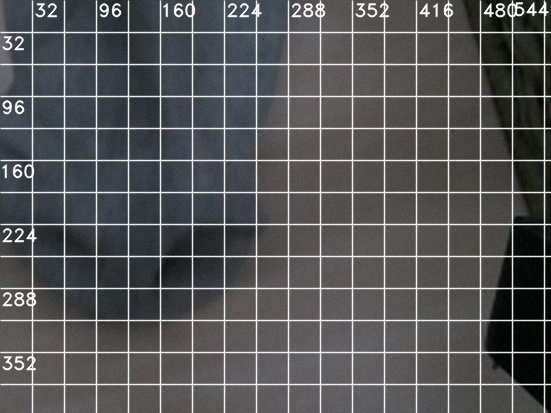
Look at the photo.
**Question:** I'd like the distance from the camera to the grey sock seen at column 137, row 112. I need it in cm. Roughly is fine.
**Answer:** 17

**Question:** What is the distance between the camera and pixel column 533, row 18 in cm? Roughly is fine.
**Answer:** 18

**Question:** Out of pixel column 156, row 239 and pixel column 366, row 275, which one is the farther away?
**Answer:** pixel column 366, row 275

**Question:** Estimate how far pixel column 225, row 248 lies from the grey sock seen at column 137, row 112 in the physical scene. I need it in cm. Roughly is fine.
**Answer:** 5

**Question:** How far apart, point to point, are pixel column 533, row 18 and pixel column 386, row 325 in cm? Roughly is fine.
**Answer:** 9

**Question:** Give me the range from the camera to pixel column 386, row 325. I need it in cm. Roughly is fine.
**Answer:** 19

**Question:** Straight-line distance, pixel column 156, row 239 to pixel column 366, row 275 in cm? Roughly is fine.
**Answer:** 7

